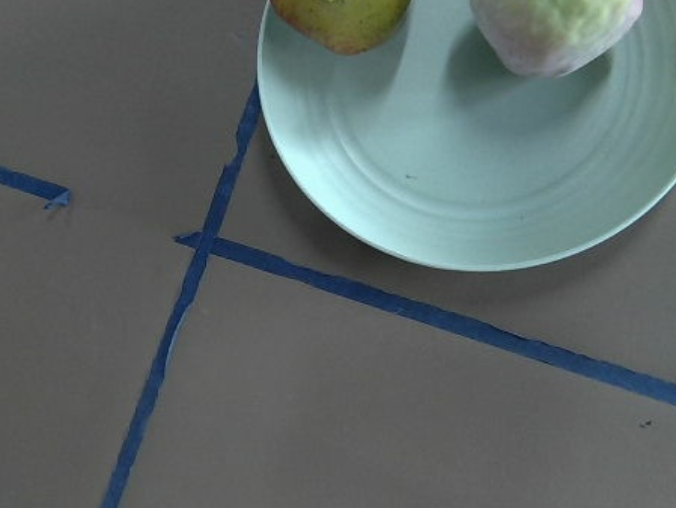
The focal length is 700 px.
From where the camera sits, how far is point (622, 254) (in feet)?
1.132

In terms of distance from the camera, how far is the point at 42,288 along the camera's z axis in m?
0.401

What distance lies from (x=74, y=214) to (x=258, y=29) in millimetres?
151

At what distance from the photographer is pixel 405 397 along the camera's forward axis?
0.354 metres

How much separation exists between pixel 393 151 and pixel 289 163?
56 millimetres

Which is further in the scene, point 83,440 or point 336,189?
point 83,440

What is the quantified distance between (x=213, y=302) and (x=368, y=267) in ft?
0.287

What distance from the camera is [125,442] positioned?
0.377m

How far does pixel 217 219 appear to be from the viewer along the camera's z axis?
38.8cm

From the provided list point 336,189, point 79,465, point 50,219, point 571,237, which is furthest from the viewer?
point 50,219

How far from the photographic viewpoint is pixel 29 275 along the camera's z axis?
0.404m

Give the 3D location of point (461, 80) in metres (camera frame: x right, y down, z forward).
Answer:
(0.064, -0.090, 0.366)

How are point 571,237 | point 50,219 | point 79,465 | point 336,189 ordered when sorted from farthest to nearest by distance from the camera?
point 50,219 > point 79,465 > point 336,189 > point 571,237

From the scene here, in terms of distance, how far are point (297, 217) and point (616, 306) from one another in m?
0.170

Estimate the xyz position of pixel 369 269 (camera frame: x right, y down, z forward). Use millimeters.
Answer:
(17, 8, 368)

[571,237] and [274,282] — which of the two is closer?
[571,237]

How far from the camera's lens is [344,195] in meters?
0.354

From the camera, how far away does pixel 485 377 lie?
349 mm

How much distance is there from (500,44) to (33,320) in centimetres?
29.3

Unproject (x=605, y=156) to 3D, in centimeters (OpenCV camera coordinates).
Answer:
(13.1, -4.8, 34.3)

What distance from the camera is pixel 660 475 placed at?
0.327 m

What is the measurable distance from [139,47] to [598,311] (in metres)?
0.297

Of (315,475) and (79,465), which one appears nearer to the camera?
(315,475)
